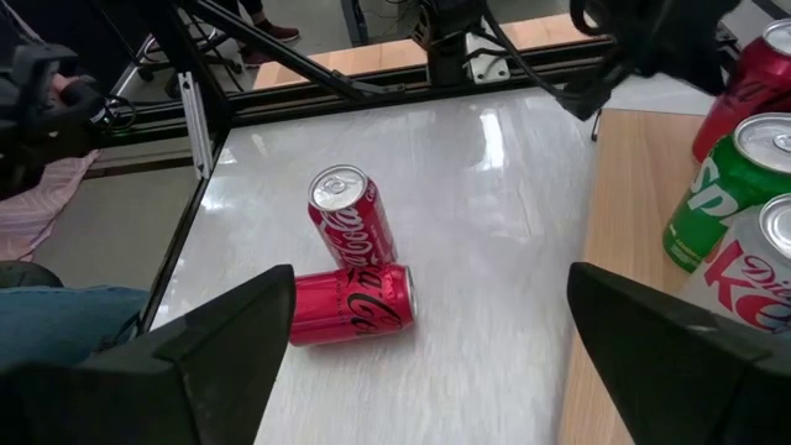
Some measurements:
> Estimate the camera's range to the green Sprite can at x=743, y=178. (in millimetres) No need to be exact.
approx. 256 mm
> Can you tell me the distance from the gripper's fingers to the red can at x=757, y=93 in millimetres? No need to be exact.
approx. 367 mm
> Test item: indicate whether the green Sprite can at x=743, y=178 is located left or right of the gripper.
right
